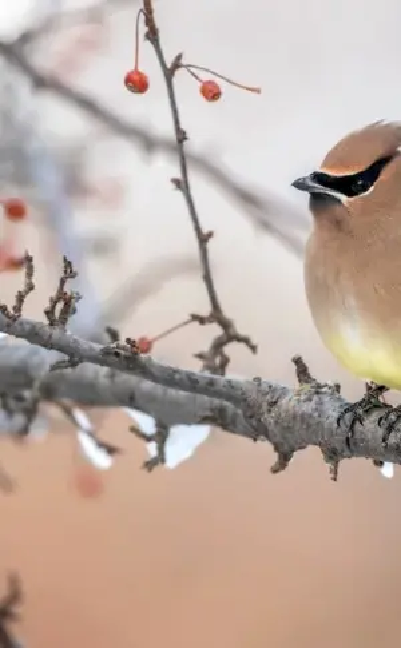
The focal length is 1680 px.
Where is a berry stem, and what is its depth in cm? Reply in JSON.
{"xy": [218, 76], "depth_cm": 47.0}
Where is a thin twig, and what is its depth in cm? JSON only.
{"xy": [63, 298], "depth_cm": 41.2}
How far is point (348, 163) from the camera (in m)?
0.454
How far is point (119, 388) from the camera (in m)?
0.493
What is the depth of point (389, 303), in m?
0.461
